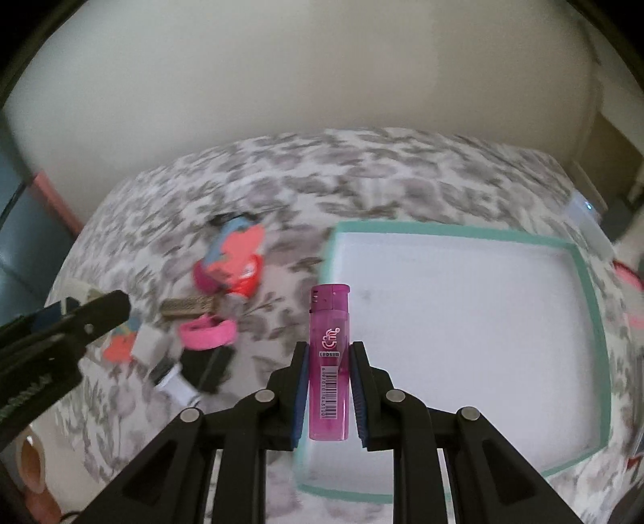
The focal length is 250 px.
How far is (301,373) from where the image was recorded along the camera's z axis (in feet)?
0.30

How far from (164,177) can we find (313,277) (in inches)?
20.16

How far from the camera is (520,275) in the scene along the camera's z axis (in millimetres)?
202

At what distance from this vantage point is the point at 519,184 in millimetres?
269

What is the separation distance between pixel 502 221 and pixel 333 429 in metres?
0.29

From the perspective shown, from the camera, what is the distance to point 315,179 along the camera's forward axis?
0.32 metres

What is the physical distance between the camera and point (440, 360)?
0.597 ft

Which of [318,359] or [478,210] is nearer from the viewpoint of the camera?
[318,359]

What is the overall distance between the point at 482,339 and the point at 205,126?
66.5 centimetres

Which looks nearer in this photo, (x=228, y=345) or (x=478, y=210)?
(x=228, y=345)

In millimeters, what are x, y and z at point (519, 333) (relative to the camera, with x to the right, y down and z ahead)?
(178, 46, 175)

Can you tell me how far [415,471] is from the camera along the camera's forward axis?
0.147ft

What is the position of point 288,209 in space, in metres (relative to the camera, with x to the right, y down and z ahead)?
(-0.048, -0.094, 0.302)

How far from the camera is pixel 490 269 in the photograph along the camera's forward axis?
0.21 metres

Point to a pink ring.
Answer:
(207, 333)

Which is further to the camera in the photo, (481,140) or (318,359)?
(481,140)

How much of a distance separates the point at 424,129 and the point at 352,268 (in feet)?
1.11

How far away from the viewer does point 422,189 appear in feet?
0.92

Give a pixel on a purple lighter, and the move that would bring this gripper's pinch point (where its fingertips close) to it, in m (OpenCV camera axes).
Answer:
(329, 363), offset (0.000, 0.000, -0.020)
